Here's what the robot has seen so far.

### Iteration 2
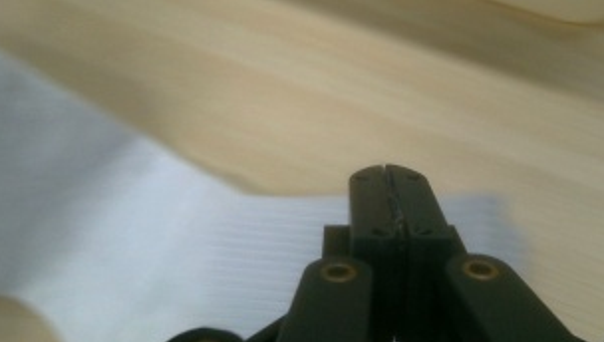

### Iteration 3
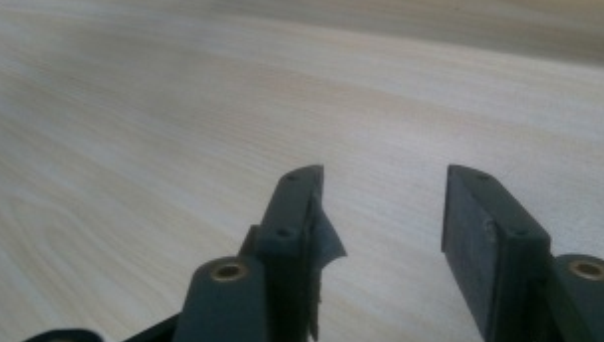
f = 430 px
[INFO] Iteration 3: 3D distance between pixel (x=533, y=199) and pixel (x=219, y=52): 6.9 inches
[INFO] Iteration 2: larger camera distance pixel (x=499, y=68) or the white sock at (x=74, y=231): the white sock at (x=74, y=231)
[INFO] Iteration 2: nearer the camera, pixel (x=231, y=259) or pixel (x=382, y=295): pixel (x=382, y=295)
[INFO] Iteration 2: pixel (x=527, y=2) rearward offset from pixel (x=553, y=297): 1.1 inches
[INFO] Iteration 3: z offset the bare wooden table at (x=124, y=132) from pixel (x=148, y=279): 2.1 inches
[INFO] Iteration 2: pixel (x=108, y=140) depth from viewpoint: 8.2 inches
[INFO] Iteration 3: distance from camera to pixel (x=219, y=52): 9.5 inches
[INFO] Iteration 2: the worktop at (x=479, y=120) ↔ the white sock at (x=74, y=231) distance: 7.0 inches
